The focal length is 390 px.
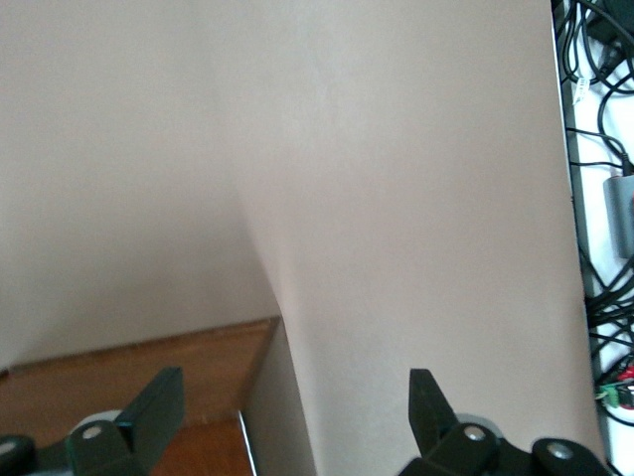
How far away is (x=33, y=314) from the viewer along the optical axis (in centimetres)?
46.6

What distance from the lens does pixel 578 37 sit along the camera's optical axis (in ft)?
1.39

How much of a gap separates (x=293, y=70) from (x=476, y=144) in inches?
8.75

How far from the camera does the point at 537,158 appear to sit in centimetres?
43.3

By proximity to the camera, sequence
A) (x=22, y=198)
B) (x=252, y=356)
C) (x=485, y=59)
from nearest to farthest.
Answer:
(x=252, y=356) < (x=485, y=59) < (x=22, y=198)

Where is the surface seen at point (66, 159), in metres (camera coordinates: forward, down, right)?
(0.448, -0.091, -0.292)

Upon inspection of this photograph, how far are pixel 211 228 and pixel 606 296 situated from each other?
471 mm

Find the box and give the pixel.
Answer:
[149,373]

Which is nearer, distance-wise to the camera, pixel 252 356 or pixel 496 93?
pixel 252 356

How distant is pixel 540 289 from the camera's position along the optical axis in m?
0.45

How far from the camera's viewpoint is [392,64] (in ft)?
1.41

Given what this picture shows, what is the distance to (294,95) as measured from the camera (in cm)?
43.4

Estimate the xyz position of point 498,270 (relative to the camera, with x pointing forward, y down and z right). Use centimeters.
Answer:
(44.6, 3.8, 21.2)

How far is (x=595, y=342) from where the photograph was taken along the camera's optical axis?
1.495ft

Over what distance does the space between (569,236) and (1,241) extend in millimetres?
669

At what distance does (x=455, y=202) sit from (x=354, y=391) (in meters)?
0.26

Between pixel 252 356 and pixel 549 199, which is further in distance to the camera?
pixel 549 199

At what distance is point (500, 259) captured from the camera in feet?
1.46
